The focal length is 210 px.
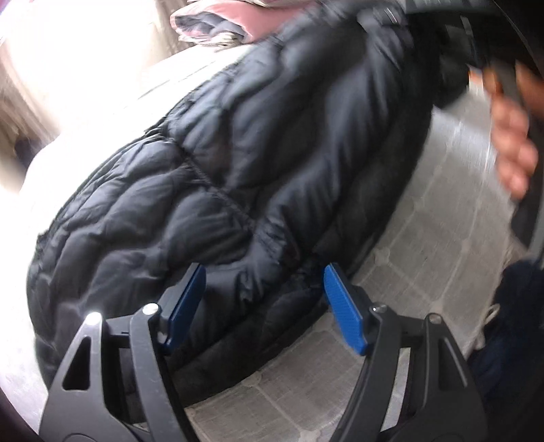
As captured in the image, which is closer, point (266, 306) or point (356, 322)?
point (356, 322)

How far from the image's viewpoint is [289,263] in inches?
4.72

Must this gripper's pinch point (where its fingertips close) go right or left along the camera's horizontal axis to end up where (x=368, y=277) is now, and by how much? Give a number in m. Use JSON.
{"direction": "right", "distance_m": 0.069}

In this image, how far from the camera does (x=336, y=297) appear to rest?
91 millimetres

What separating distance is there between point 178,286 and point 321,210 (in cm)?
8.7

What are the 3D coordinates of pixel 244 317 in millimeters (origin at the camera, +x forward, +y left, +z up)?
(113, 13, -58)

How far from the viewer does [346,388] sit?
0.09 metres

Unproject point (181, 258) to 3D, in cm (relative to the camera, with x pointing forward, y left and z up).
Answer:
(12.5, 5.4, -2.5)

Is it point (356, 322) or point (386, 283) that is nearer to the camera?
point (356, 322)

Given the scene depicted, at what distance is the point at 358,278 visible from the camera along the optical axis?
0.13m

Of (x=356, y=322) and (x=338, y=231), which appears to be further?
(x=338, y=231)

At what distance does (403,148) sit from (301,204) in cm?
8.4

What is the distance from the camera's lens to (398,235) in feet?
0.45

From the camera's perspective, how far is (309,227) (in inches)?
4.76

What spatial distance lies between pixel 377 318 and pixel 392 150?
10.8 cm

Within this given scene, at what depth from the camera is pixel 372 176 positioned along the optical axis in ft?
0.39

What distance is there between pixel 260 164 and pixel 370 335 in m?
0.11

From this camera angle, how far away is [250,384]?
10.5 centimetres

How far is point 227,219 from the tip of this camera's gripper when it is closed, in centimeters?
4.2

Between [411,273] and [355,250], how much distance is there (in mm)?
48

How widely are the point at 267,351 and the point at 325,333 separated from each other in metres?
0.04

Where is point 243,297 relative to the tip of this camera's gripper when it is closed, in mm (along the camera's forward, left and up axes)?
(-17, 13, -10)

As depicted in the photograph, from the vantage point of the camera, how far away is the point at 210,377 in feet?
0.33

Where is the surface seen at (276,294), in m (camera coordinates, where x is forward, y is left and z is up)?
(0.118, -0.006, -0.045)

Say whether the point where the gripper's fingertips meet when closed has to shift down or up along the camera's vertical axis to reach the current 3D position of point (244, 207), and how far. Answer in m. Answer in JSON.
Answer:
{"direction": "up", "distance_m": 0.042}
